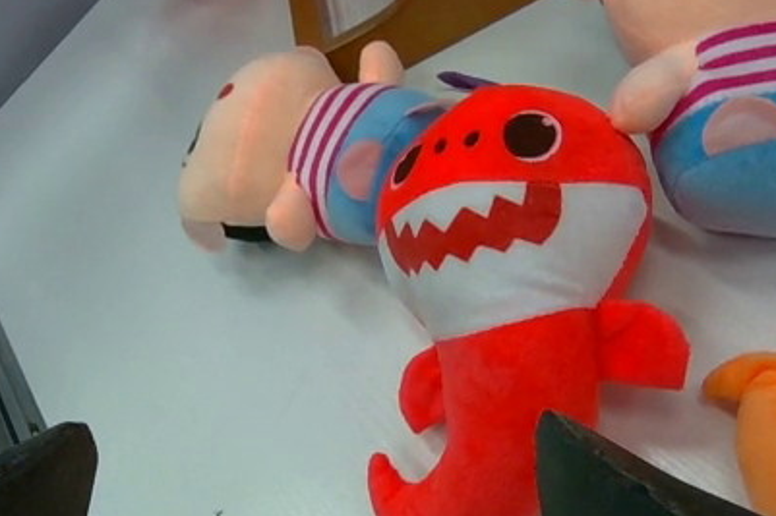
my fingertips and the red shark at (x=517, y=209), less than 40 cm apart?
yes
